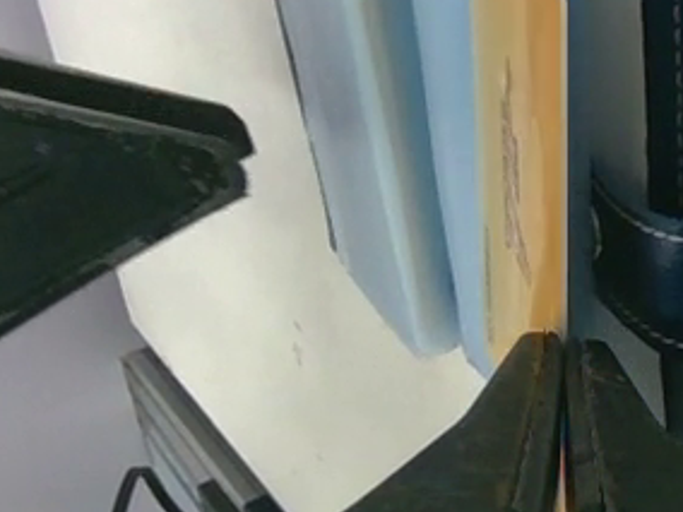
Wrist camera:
Operator: What's the distance from my viewpoint to point (354,44)? I need it in millimeters.
Robot: 212 mm, roughly.
Operator: Give the depth of point (222,493) relative to the camera. I need it in millimeters.
Robot: About 610 mm from the camera.
Operator: Which object has the greater depth, point (357,438) or point (15,99)?
Robot: Farther: point (357,438)
Operator: Point (352,56) is how far from the camera? I need it in millimeters.
Robot: Around 216 mm.
Operator: Could you work out the distance between point (357,438) and point (460,231)? I need it in millimeters.
Robot: I'd say 158 mm.
Operator: nearer the camera? point (131,371) or point (460,231)
Robot: Point (460,231).
